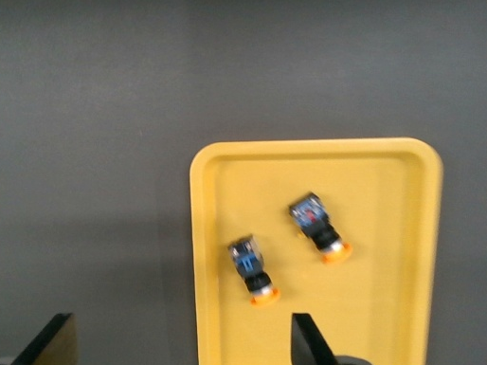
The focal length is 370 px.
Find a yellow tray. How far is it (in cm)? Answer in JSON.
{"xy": [378, 185], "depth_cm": 41.6}
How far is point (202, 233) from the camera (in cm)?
43.1
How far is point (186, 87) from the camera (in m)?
0.432
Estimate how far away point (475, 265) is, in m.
0.417
